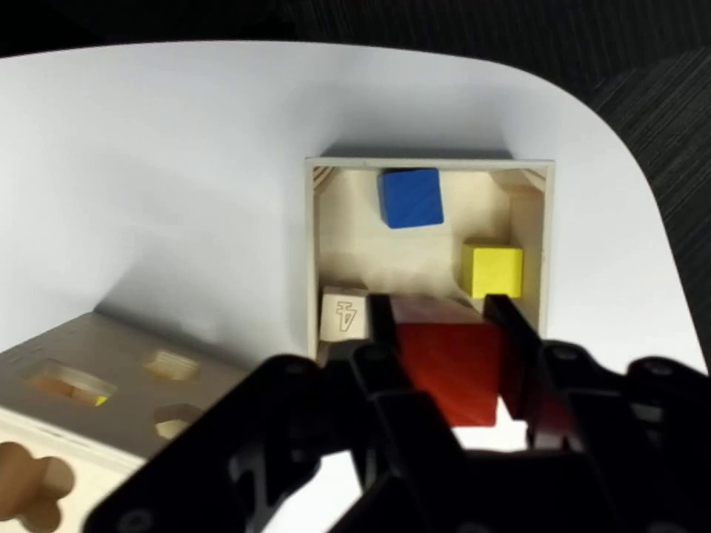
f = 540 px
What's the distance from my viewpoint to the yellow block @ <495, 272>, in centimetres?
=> roughly 33.1 cm
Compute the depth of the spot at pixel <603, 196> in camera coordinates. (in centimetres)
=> roughly 35.5 cm
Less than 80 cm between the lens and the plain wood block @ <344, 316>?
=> yes
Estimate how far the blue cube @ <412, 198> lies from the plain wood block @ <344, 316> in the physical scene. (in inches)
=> roughly 3.2 in
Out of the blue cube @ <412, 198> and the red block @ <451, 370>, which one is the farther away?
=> the blue cube
